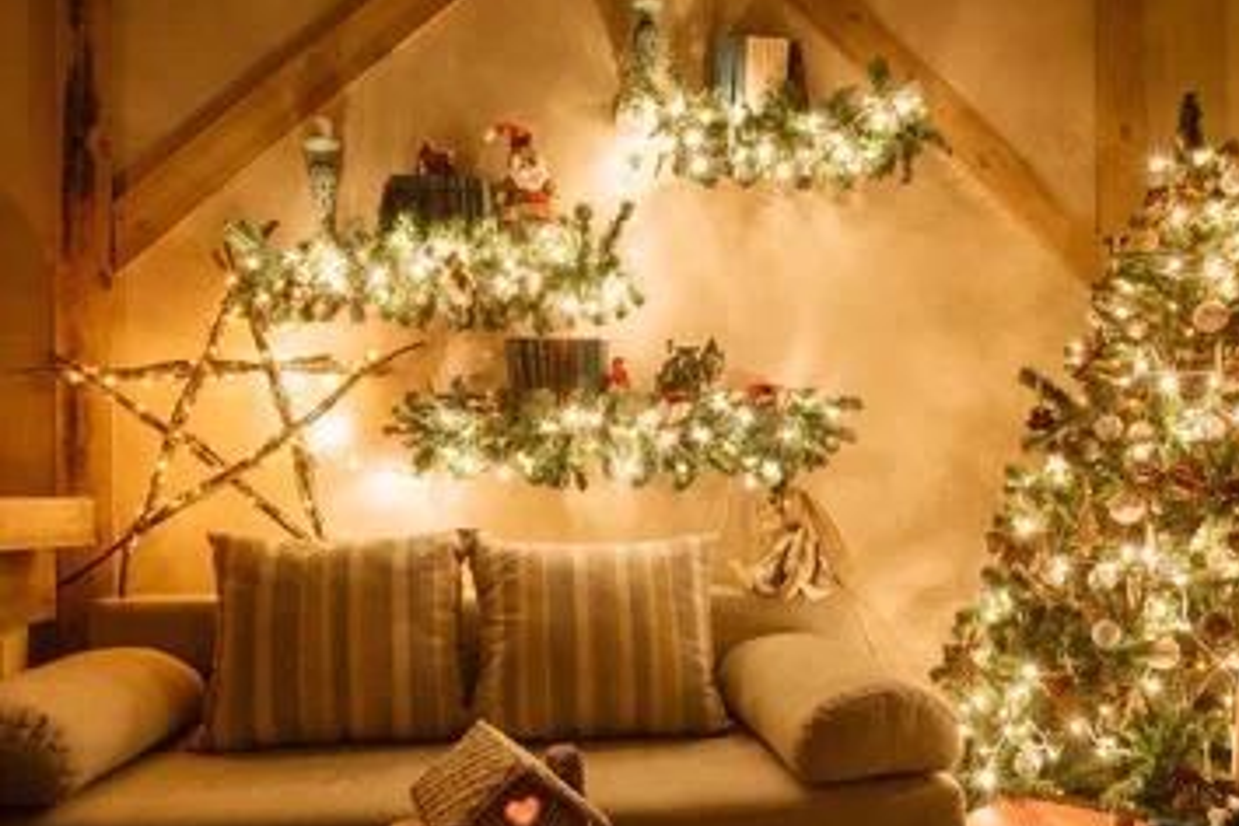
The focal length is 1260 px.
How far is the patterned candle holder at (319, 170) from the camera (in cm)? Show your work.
Endpoints: (319, 121), (328, 233)
Real size ≈ 28.7 cm
Apparent size = √((328 - 319)² + (233 - 121)²) = 112 px
Depth = focal length · real size / apparent size = 1260 · 28.7 / 112 = 322.9 cm
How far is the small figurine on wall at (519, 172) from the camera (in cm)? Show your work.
Endpoints: (514, 123), (532, 221)
Real size ≈ 25.5 cm
Apparent size = √((532 - 514)² + (221 - 123)²) = 100 px
Depth = focal length · real size / apparent size = 1260 · 25.5 / 100 = 321.3 cm
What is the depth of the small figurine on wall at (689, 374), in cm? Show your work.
Endpoints: (656, 372), (723, 371)
Real size ≈ 17.2 cm
Apparent size = √((723 - 656)² + (372 - 371)²) = 67 px
Depth = focal length · real size / apparent size = 1260 · 17.2 / 67 = 323.5 cm
